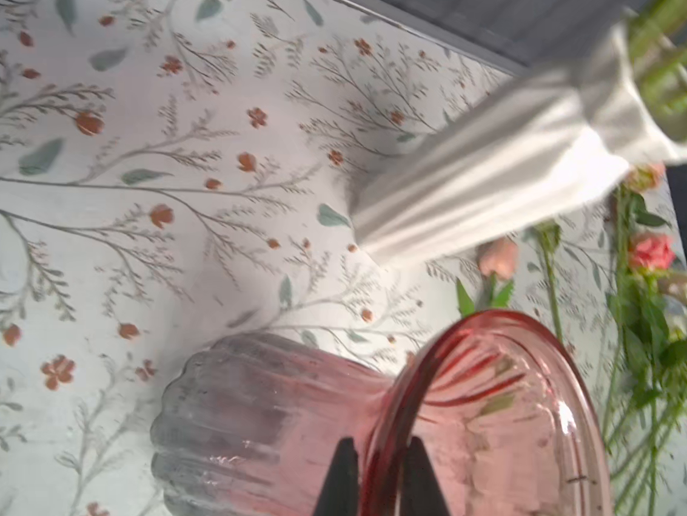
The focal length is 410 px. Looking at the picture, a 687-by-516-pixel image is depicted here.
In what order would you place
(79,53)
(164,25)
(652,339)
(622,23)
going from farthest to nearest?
(652,339)
(164,25)
(79,53)
(622,23)

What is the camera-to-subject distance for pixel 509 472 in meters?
0.146

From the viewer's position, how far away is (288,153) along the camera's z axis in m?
0.350

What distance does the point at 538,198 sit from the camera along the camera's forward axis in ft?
0.700

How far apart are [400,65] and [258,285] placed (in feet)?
0.888

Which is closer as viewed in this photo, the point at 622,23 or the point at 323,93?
the point at 622,23

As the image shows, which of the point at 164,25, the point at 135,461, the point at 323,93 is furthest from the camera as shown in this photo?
the point at 323,93

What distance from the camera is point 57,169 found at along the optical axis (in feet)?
0.906

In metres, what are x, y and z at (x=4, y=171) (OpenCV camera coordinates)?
(-0.205, -0.051, 0.264)

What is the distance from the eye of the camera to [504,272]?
40.1 centimetres

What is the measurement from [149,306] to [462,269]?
0.283 metres

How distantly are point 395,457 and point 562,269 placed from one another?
47.6cm

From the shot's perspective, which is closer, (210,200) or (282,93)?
(210,200)

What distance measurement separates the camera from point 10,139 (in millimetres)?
268

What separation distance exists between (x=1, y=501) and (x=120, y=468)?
53 mm

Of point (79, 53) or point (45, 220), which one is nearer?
point (45, 220)

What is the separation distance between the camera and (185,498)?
264mm

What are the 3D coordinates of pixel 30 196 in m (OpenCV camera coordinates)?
(-0.192, -0.037, 0.268)

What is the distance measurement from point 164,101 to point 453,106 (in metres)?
0.302

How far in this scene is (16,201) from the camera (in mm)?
264

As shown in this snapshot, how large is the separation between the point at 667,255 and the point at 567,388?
0.522 m

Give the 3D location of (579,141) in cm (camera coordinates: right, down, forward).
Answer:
(11.3, -5.2, 18.3)

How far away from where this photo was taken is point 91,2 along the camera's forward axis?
30.2 centimetres
